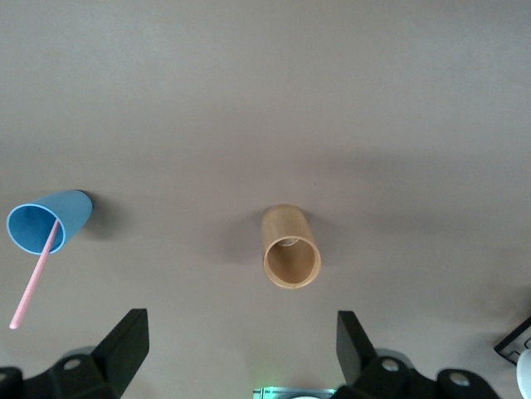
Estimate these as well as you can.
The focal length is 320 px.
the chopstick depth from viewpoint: 43 centimetres
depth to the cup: 50 centimetres
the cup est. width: 8 centimetres
